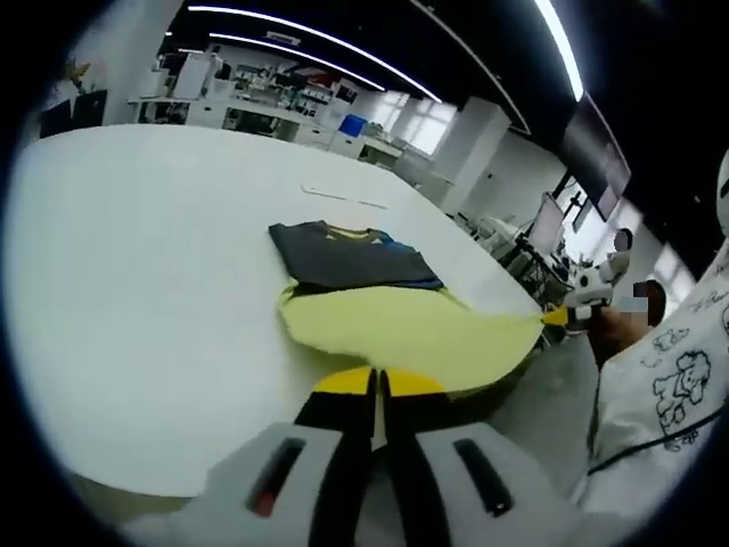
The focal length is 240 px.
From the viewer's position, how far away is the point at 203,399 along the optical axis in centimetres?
15.1

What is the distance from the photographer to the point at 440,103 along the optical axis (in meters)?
4.887

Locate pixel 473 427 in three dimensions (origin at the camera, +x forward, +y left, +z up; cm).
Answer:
(5.9, -3.1, -5.0)

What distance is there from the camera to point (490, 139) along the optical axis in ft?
12.482

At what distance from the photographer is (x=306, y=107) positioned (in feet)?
15.610

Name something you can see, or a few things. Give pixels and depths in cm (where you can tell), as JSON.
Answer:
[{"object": "white table", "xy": [137, 262]}, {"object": "yellow garment", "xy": [404, 325]}, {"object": "dark folded garment", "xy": [347, 253], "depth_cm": 43.5}]

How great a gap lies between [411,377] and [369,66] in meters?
7.121

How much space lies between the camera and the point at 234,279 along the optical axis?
27.7cm

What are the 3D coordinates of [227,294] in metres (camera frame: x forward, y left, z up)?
(0.255, 0.182, -0.033)

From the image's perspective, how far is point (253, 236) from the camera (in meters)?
0.365

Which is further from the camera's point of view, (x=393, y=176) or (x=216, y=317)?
(x=393, y=176)

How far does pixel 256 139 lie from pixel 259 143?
0.054 meters

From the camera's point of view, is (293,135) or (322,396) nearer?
(322,396)

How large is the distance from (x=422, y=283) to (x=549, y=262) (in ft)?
2.472

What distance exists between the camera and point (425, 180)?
284.9 cm

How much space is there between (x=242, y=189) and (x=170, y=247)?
26.0 centimetres

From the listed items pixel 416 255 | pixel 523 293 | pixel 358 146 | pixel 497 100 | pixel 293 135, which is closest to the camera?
pixel 416 255

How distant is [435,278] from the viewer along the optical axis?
508mm
